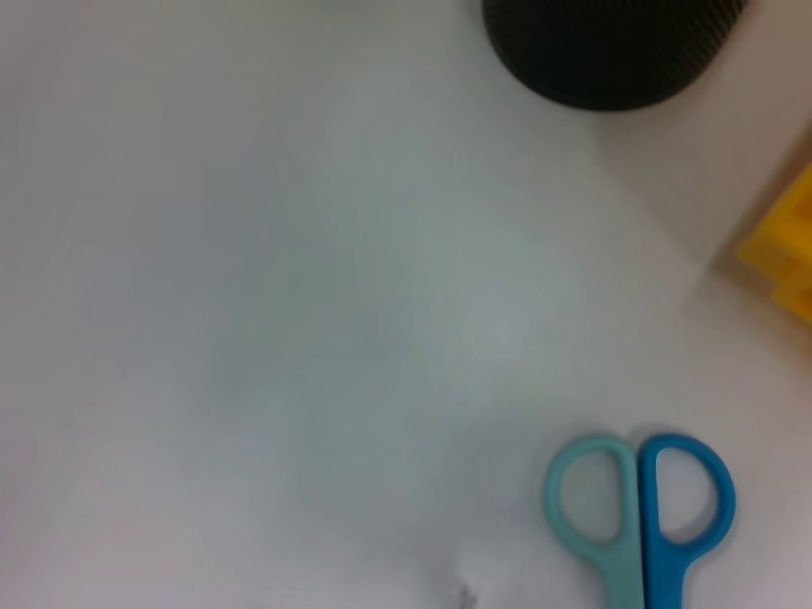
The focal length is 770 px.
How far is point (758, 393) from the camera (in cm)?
22.3
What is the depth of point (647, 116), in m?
0.24
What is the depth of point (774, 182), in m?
0.23
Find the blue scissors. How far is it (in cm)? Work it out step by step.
Position in the image: (643, 574)
Edge pixels: (548, 521), (732, 521)
Size in the image = 732 - 548 = 184 px
Physical size: about 5.0 cm
Distance from the camera = focal length * physical size / size in the image = 770 * 5.0 / 184 = 20.9 cm
